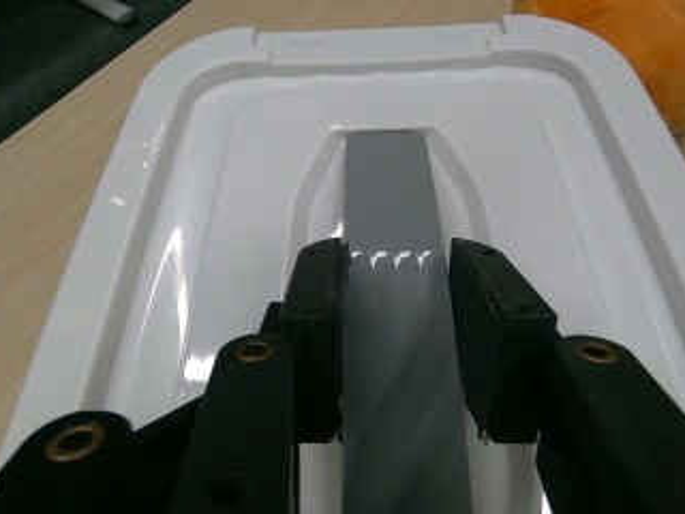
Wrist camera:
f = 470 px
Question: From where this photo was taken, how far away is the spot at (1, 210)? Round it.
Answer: Around 12 inches.

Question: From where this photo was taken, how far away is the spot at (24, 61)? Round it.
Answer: Around 60 inches.

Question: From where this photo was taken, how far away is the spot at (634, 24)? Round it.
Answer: Around 9 inches.

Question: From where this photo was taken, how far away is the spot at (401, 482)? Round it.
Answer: Around 3 inches.

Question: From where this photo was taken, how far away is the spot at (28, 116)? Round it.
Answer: Around 54 inches.

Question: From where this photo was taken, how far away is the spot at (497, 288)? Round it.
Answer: Around 3 inches.

